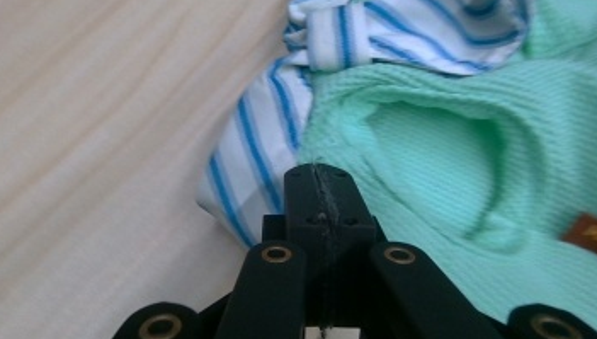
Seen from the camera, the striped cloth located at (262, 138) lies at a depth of 4 inches.
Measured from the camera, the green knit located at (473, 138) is 6 inches away.
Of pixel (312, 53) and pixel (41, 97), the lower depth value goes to pixel (312, 53).
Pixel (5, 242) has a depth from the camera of 5 inches.
